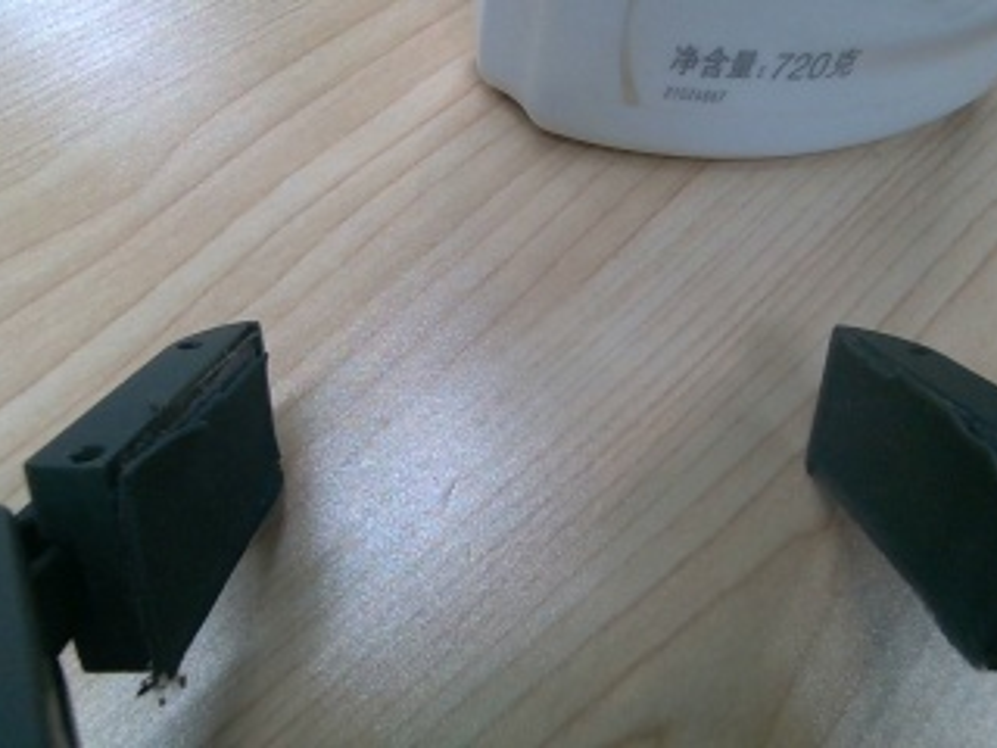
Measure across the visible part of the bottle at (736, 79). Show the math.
Physical size ≈ 9.4 cm
Edges: (484, 79), (995, 79)
Size in the image = 995 - 484 = 511 px
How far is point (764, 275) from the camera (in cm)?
11.7
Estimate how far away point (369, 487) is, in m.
0.100
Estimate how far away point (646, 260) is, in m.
0.118
